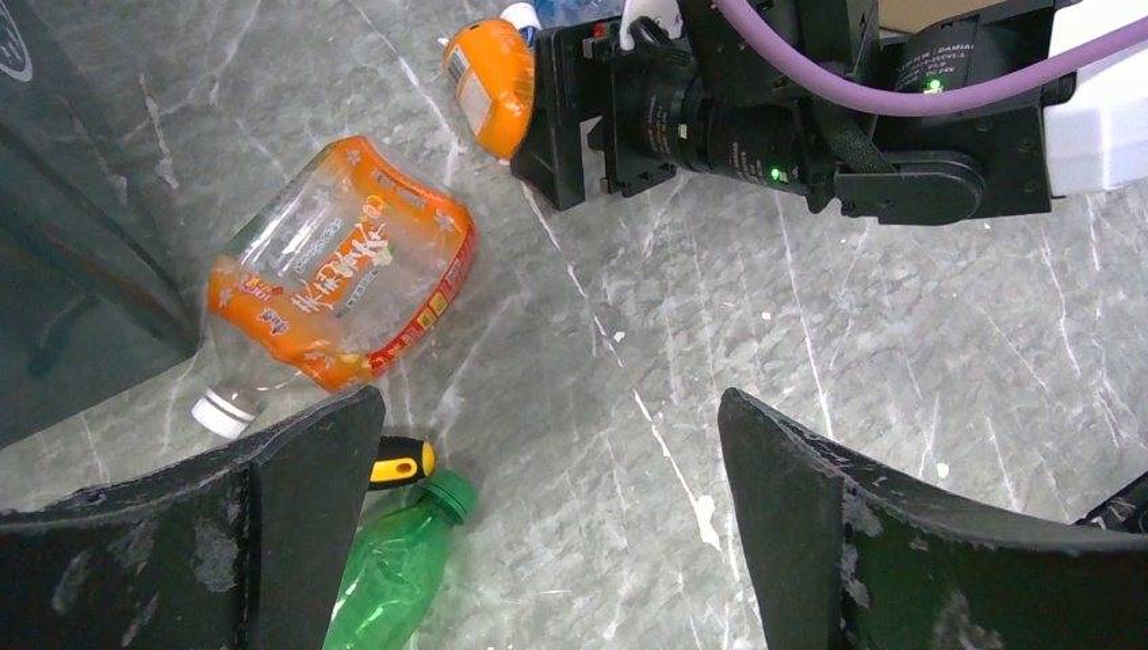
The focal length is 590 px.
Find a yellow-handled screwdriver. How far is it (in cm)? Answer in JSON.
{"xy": [404, 461], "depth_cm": 33.5}
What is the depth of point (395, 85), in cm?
45.5
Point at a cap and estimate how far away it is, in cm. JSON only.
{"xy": [448, 488], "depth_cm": 33.1}
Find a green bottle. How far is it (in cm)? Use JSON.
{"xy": [400, 547], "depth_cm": 30.9}
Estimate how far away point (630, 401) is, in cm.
39.2
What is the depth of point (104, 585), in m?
0.063
